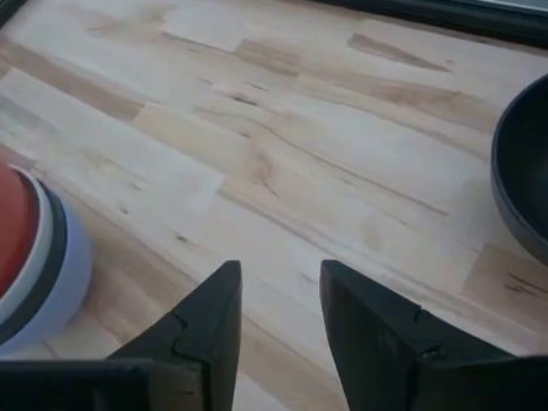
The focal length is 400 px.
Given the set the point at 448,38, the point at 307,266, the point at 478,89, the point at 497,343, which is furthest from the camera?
the point at 448,38

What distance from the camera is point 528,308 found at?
0.278 meters

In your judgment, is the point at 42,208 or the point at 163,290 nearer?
the point at 42,208

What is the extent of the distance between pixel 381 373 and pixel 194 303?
3.6cm

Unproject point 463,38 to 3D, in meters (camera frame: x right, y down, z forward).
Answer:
(0.173, -0.153, 0.381)

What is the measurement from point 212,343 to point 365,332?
32 millimetres

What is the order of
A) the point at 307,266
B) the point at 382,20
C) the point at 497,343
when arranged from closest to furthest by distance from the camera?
the point at 497,343
the point at 307,266
the point at 382,20

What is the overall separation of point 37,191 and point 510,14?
42.2 cm

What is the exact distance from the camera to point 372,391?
0.252ft

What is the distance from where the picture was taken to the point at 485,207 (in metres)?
0.313

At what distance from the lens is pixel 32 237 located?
0.269m

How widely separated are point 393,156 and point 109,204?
277 millimetres

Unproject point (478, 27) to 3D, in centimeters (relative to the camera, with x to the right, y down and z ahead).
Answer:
(18.6, -16.2, 38.1)

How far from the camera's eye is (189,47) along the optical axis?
472 mm

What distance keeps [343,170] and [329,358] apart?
154mm

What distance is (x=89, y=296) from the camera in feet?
1.185

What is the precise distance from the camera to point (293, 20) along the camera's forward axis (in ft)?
1.467

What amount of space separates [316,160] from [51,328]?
25.5 centimetres

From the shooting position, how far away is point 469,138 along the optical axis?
0.339 metres

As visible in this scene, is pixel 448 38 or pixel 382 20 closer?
pixel 448 38

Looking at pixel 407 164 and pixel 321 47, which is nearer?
pixel 407 164

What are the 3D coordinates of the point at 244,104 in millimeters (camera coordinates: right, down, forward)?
(-31, -104, 413)

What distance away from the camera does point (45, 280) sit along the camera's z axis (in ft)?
0.894
